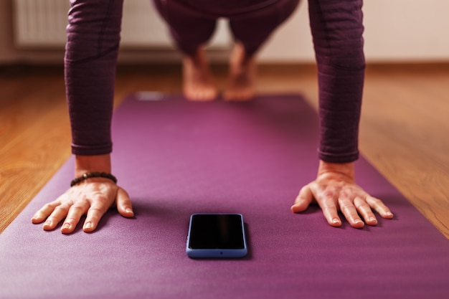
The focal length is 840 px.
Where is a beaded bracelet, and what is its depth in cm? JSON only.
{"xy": [92, 176], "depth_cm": 121.6}
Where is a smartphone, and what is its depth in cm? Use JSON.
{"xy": [216, 236], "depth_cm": 109.1}
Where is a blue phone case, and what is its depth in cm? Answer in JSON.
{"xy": [217, 249], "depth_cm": 105.6}
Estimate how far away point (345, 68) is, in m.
1.195
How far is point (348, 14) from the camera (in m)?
1.190
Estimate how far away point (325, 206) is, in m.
1.181
